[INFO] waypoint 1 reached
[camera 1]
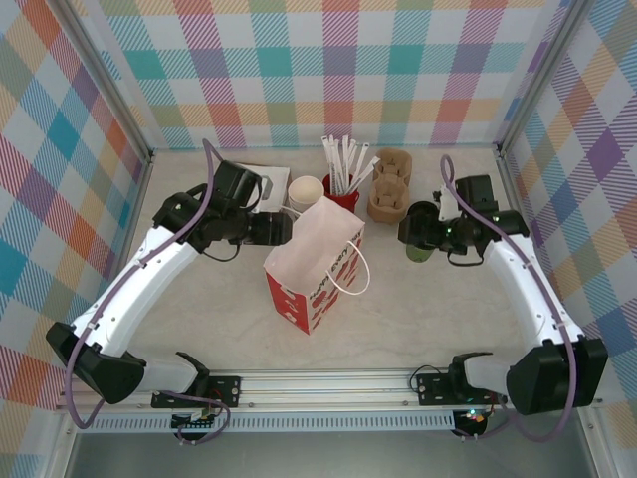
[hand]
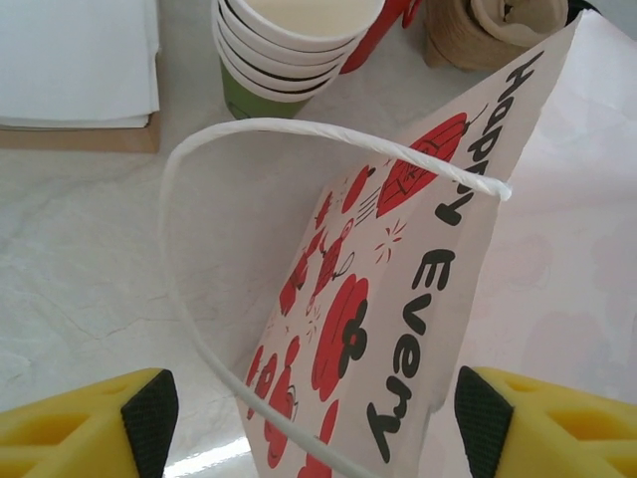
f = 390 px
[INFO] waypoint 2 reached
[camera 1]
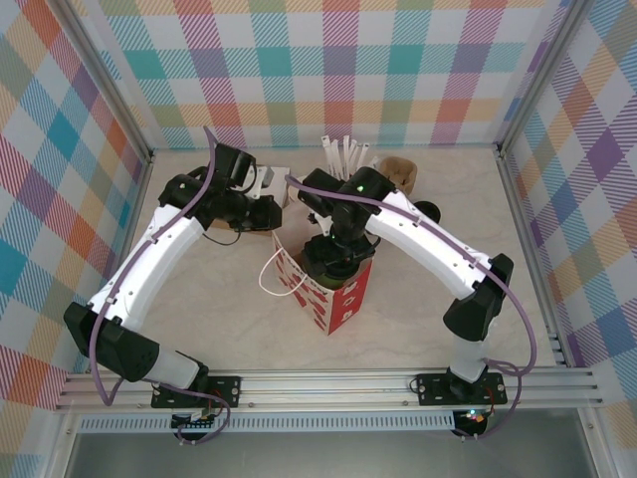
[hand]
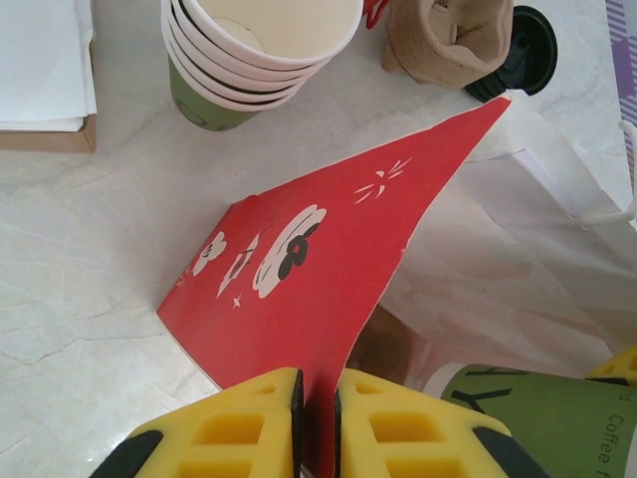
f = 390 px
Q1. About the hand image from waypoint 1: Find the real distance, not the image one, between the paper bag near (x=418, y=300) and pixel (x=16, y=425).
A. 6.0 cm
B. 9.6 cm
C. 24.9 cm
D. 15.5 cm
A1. B

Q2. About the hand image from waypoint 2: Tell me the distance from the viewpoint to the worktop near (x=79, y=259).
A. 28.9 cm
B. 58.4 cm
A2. A

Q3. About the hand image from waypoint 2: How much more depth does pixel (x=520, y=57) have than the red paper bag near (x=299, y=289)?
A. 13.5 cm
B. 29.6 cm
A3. B

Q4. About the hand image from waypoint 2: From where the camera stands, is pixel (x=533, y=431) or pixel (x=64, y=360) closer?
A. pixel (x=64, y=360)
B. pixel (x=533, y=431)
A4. B

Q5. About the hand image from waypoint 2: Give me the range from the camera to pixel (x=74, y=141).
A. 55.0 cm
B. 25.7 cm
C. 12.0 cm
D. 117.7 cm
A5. B

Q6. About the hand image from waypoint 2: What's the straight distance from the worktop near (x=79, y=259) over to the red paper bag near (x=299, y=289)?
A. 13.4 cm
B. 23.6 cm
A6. B

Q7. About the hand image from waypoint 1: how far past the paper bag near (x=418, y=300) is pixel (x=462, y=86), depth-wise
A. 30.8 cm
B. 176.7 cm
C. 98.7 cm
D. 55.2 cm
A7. A

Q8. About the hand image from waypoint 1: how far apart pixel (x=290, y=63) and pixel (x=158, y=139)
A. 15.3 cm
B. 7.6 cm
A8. A

